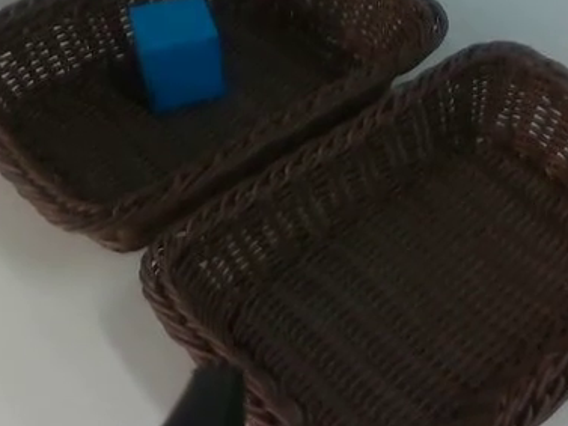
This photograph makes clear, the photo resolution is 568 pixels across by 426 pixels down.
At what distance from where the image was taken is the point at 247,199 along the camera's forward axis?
0.500 metres

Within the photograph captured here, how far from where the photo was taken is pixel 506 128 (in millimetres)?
591

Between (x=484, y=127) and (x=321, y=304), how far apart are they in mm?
171

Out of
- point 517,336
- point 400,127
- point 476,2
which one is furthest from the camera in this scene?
point 476,2

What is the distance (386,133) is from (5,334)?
0.805ft

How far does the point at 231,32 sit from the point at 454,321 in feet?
0.884

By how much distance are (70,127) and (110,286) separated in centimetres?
11.8

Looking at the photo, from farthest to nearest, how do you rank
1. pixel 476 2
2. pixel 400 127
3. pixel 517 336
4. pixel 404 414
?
pixel 476 2
pixel 400 127
pixel 517 336
pixel 404 414

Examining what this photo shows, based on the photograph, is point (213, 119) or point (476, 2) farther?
point (476, 2)

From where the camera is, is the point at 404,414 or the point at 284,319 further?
the point at 284,319

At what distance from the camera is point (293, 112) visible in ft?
1.744

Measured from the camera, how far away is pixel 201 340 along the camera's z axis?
1.454 feet

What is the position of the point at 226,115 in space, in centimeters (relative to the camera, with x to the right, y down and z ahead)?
(-3.7, -6.4, 60.0)

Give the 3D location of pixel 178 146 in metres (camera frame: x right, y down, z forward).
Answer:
(-0.067, -0.042, 0.581)

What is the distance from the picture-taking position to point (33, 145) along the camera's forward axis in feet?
1.901

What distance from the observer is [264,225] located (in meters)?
0.514

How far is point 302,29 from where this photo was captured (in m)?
0.660

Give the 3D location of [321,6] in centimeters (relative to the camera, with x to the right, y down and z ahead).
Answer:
(2.7, -14.7, 65.3)

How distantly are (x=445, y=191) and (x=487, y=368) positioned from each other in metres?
0.122

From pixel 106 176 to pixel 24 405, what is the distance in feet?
0.479

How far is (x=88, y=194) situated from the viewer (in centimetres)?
55.5

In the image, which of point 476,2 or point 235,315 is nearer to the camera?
point 235,315

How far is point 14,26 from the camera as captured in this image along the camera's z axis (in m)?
0.578
